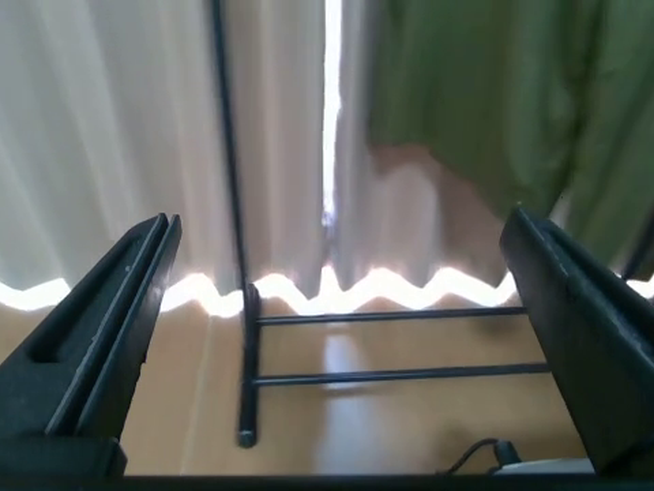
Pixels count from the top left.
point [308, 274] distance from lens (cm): 103
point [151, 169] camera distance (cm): 88
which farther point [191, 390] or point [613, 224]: point [191, 390]
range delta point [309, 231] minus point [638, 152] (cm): 48
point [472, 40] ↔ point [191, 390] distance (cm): 79
